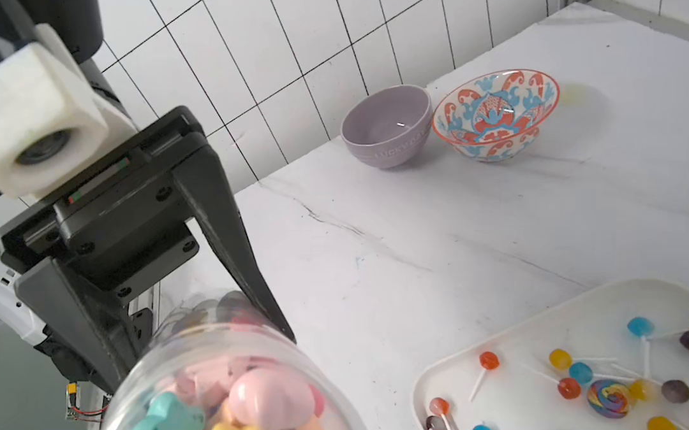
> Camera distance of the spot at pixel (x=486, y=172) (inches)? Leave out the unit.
22.1
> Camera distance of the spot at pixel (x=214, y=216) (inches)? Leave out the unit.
6.7
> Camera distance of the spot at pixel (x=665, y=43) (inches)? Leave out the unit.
23.9
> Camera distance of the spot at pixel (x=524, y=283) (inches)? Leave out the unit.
17.9
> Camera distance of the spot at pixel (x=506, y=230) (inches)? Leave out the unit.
19.7
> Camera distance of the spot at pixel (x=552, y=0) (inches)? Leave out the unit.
30.0
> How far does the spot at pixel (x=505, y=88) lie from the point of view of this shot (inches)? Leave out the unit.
23.1
